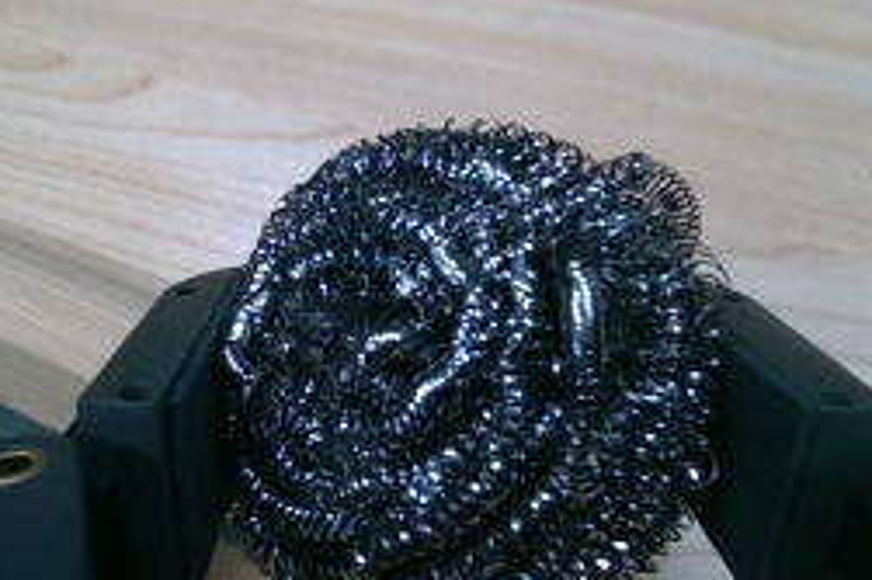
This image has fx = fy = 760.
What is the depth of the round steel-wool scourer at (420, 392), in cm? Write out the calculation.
Physical span ≈ 5.2 cm
Edges: (234, 392), (710, 392)
Apparent span = 710 − 234 = 476 px
Depth = focal length × physical span ÷ apparent span = 760 × 5.2 ÷ 476 = 8.3 cm
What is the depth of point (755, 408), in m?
0.079
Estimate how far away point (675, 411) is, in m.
0.079
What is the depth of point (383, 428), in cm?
8.0
